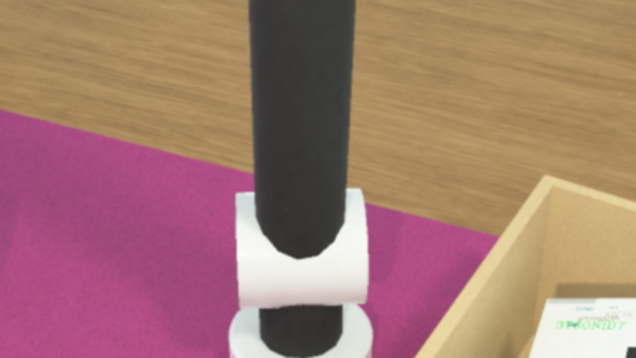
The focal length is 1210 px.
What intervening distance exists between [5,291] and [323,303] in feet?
1.102

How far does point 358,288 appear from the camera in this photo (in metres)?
0.964

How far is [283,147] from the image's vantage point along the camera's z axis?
860 mm

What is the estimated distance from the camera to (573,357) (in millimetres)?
882

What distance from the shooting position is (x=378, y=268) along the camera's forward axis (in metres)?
1.168

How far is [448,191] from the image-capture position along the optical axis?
255.8 cm

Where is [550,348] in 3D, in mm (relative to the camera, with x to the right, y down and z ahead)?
(172, 126, 897)

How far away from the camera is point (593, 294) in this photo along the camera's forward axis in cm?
102.9

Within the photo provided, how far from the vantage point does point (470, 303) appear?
87.4 cm

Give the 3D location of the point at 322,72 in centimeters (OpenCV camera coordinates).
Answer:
(0.3, -7.1, 80.6)

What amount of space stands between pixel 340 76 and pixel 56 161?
1.888 ft

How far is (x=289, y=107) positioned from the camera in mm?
829

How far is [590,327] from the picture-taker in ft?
2.951

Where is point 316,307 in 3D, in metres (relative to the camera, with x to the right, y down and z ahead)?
(-0.001, 0.105, 0.989)
